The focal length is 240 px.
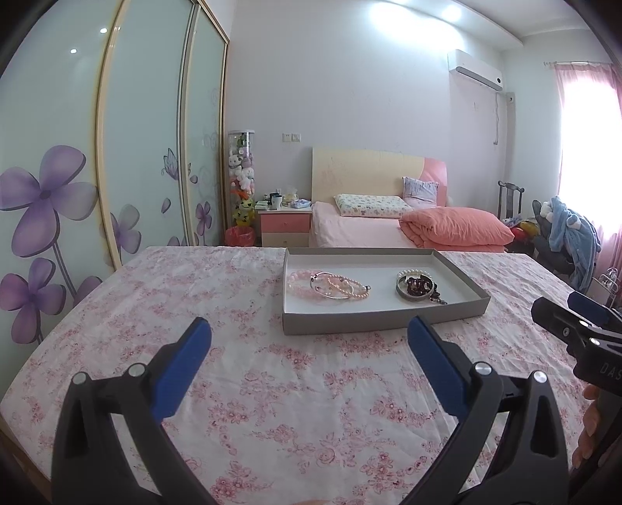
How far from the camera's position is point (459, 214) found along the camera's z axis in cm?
129.1

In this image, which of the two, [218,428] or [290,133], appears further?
[290,133]

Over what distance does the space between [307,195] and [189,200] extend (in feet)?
3.989

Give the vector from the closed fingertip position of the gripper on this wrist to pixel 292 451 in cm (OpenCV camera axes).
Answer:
(-1.5, 13.1, 1.8)

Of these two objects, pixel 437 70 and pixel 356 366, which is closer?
pixel 356 366

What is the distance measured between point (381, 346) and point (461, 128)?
2.948 meters

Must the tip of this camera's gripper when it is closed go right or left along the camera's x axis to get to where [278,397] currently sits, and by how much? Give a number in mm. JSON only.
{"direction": "left", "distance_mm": 30}

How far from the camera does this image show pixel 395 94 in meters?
1.965

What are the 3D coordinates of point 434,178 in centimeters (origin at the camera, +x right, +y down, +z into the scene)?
(133.5, -81.5, 224.0)

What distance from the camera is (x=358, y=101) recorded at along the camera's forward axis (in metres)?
1.998

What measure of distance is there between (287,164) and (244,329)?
7.074 ft

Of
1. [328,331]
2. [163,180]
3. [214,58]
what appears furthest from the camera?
[214,58]

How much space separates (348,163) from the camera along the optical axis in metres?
2.177

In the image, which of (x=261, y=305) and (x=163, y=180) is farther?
(x=163, y=180)

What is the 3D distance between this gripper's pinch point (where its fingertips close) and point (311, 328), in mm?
166

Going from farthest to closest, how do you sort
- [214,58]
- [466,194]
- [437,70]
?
[466,194], [437,70], [214,58]

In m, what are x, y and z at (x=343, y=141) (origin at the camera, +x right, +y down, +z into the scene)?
(0.332, -1.099, 2.158)

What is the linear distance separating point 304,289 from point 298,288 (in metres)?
0.010

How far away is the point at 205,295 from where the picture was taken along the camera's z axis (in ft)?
1.180

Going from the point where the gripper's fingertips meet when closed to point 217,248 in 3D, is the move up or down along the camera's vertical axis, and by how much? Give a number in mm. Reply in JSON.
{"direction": "up", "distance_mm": 47}

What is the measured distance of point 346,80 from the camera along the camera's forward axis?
6.265ft

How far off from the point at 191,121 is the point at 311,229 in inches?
51.19

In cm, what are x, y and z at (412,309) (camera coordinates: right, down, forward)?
(13.3, 7.3, 28.4)

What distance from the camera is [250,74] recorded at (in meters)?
1.824

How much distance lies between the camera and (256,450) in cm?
14.7

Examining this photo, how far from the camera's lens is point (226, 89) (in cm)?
186.2

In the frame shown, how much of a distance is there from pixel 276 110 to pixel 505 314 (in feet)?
7.732
